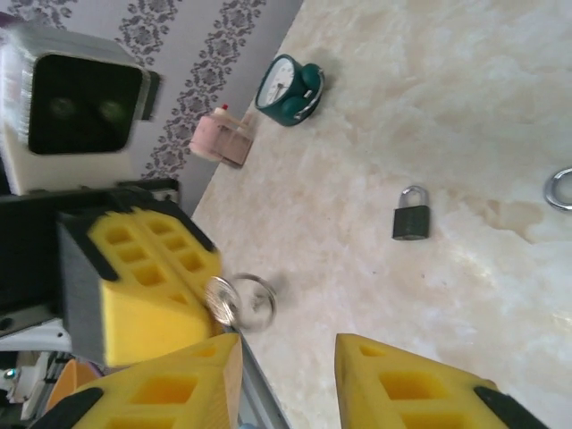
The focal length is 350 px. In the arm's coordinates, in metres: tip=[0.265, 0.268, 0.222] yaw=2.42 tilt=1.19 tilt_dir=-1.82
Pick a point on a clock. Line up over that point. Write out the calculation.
Clock: at (289, 94)
Spot straight below the gripper: (543, 388)
Error right in the image ≈ -0.161 m
Error up in the image ≈ 0.357 m
Image right, in the arm's axes = (cos(yaw), sin(yaw)) = (cos(2.42), sin(2.42)) = (-0.751, 0.661)
Image up, in the arm's axes = (-sin(yaw), cos(yaw)) = (-0.661, -0.751)
Move = error right * image right + error up * image up = -0.161 * (-0.751, 0.661) + 0.357 * (-0.661, -0.751) = (-0.115, -0.375) m
Target = tip + move = (0.265, 0.268) + (-0.115, -0.375) = (0.150, -0.107) m
Length of the move = sqrt((-0.115)^2 + (-0.375)^2) = 0.392 m
Lined up before the move (within 0.02 m)? 0.392 >= 0.02, so no
